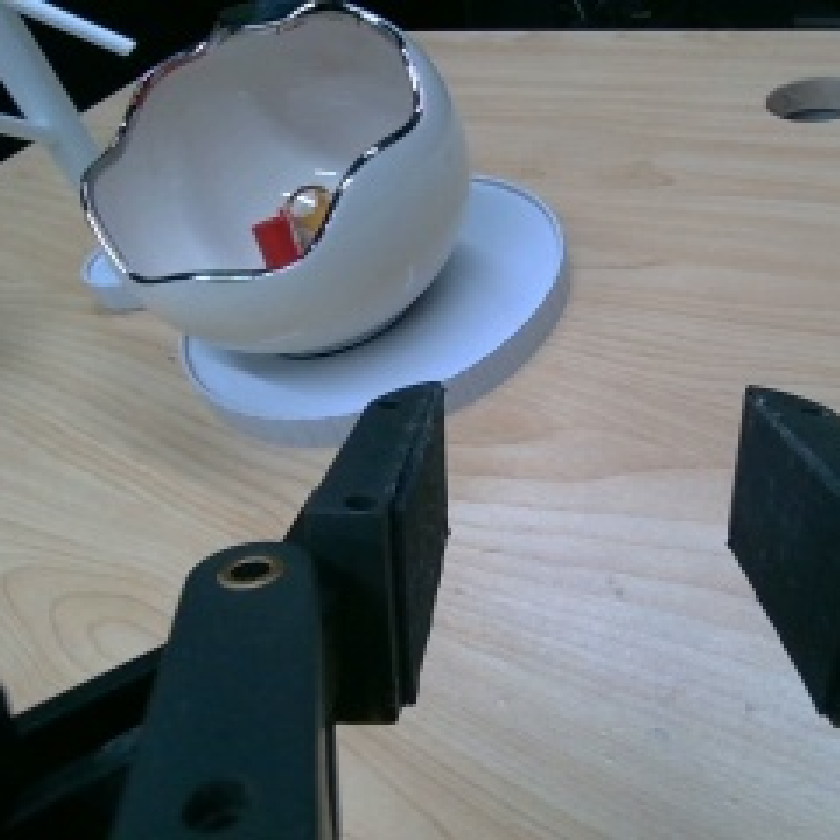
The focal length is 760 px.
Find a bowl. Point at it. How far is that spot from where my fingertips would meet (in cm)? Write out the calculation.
Where the fingertips would meet: at (590, 463), depth: about 11.2 cm
Bowl: at (302, 110), depth: about 32.0 cm
Forward = object depth - fingertip depth = 32.0 - 11.2 = 20.8 cm
Right of the fingertips: about -10.5 cm
Down from the fingertips: about -13.7 cm
Distance = sqrt(forward^2 + right^2 + down^2) = sqrt(20.8^2 + (-10.5)^2 + (-13.7)^2) = 27.0 cm
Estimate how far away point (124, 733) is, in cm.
6.6
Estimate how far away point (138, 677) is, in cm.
6.7
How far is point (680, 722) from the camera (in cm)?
18.8
